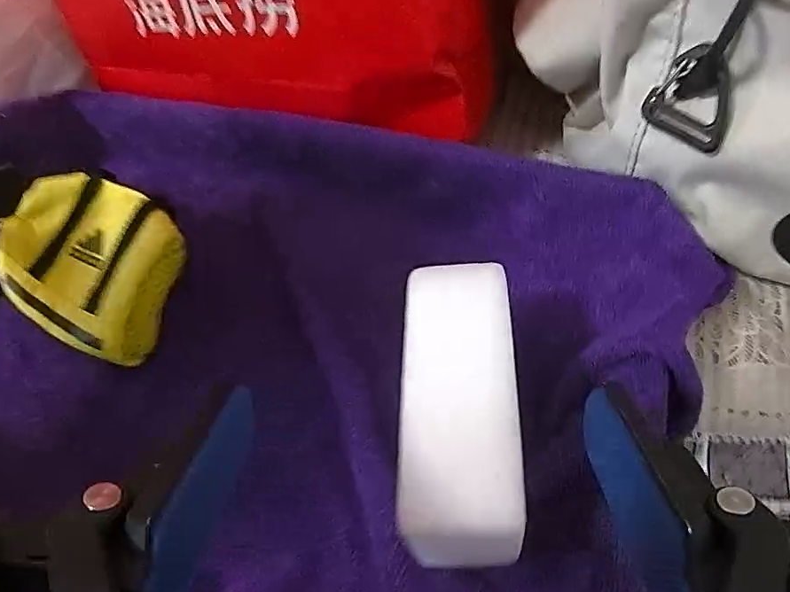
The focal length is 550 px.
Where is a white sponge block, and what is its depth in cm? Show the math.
Position in the image: (459, 414)
Edges: (399, 420), (519, 413)
Apparent size = sqrt((519 - 399)^2 + (420 - 413)^2) = 120 px
True size: about 3.1 cm
Distance = focal length * true size / apparent size = 550 * 3.1 / 120 = 14.2 cm
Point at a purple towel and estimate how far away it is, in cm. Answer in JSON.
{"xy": [317, 219], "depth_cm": 23.7}
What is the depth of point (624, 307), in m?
0.175
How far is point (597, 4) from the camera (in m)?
0.192
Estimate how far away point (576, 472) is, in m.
0.153
